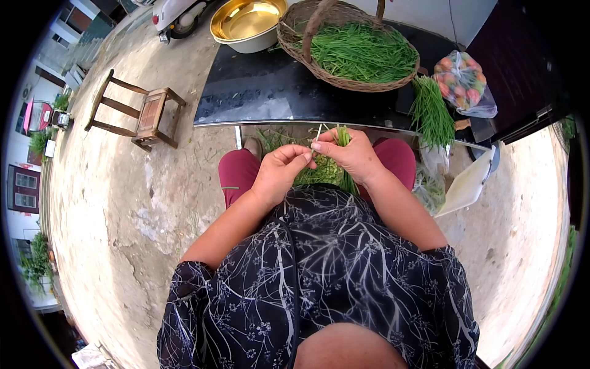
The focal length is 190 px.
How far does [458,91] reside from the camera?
0.40 m

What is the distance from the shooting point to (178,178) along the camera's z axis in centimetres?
113.6

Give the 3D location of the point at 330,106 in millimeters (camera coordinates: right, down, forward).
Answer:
(112, -237, 553)

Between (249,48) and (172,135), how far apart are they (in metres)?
0.92

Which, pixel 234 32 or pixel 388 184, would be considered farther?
pixel 234 32

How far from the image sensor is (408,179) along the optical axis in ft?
1.51

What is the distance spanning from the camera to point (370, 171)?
0.28 m

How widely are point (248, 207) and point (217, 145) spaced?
0.93m

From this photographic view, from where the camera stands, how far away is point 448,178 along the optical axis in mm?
831

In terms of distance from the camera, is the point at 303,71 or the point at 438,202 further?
the point at 438,202

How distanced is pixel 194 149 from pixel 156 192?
46.5 centimetres

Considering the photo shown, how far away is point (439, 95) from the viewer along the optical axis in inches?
17.51

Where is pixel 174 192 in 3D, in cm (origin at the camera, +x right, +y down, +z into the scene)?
(-82.9, 7.0, 111.9)

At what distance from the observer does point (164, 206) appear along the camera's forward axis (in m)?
1.13

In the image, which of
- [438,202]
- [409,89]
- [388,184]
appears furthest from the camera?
[438,202]

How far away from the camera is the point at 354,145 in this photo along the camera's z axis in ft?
0.92

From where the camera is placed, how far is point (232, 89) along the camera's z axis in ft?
1.98

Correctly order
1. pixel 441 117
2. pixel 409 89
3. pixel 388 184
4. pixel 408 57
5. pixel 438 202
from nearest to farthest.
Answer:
pixel 388 184 → pixel 408 57 → pixel 441 117 → pixel 409 89 → pixel 438 202

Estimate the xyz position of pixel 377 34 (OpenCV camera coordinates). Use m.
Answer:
(0.302, -0.539, 0.482)

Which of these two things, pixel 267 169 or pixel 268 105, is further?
pixel 268 105

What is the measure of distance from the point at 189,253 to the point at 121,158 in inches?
64.90

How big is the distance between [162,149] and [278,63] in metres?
1.08

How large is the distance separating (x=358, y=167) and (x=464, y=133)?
0.58 m
